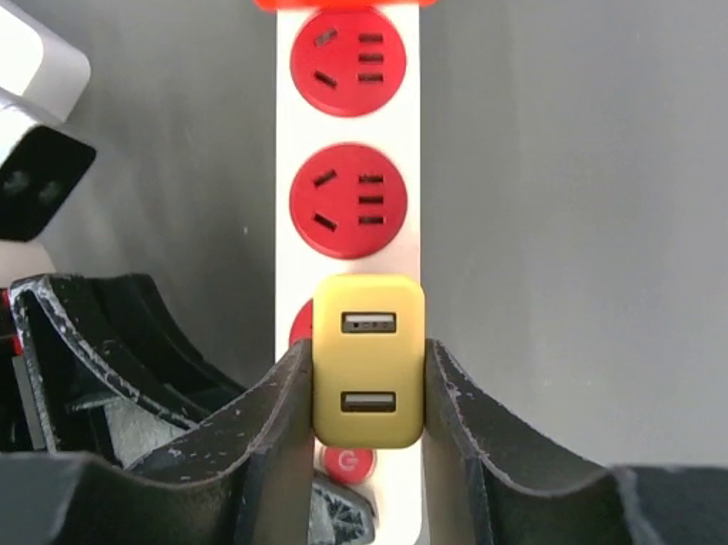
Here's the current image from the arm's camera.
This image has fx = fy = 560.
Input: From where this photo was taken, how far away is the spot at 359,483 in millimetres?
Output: 174 millimetres
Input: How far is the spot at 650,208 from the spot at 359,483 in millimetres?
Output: 162 millimetres
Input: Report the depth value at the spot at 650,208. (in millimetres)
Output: 228 millimetres
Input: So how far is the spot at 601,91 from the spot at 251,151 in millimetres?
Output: 151 millimetres
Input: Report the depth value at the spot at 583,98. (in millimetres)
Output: 228 millimetres
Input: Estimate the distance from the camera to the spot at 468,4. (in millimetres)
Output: 231 millimetres
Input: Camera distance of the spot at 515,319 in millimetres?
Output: 238 millimetres
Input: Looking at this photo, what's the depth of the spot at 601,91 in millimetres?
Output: 227 millimetres
